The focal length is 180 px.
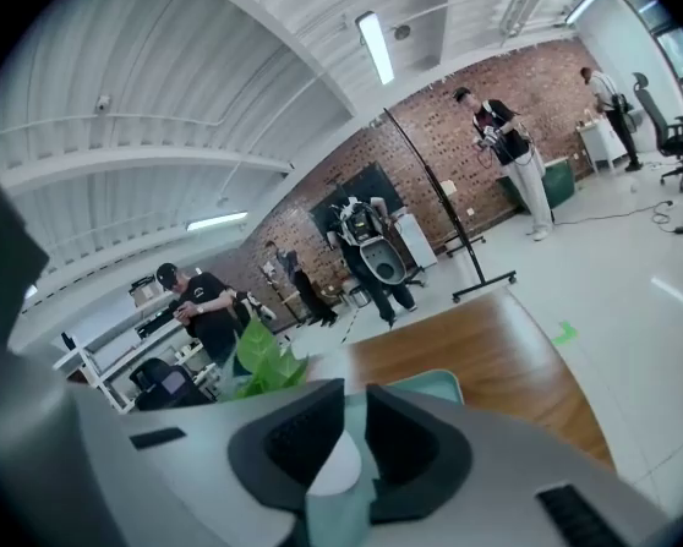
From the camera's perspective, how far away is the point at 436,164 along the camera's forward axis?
246.8cm

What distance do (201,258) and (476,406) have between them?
456.1 centimetres

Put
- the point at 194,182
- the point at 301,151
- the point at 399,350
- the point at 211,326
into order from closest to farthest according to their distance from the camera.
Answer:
the point at 399,350, the point at 211,326, the point at 194,182, the point at 301,151

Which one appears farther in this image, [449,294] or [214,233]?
[214,233]

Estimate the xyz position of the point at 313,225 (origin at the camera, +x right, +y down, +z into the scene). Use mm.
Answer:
(-538, -929, 3546)

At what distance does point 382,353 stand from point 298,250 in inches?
144.62

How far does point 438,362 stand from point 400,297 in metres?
1.661

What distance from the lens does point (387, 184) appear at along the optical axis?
220.6cm

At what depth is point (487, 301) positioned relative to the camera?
29.0 cm

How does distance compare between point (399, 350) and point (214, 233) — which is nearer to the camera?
point (399, 350)

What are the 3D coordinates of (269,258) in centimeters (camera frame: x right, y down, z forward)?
(-166.2, -35.0, 417.8)

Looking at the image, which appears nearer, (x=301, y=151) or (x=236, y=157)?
(x=236, y=157)

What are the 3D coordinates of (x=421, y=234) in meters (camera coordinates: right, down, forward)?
(1.155, -0.581, 2.520)

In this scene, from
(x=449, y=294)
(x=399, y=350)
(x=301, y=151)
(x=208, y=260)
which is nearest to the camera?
(x=399, y=350)

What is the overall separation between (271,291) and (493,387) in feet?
15.455

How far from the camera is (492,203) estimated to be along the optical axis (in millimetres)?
2302

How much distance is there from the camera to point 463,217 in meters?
2.549

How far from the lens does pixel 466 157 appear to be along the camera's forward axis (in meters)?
2.246

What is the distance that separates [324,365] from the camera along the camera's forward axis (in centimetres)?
45.7

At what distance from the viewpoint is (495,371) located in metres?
0.173

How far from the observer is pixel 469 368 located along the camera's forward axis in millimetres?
204

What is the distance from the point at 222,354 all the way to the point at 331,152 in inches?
130.72

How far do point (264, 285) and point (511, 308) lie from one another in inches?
188.49
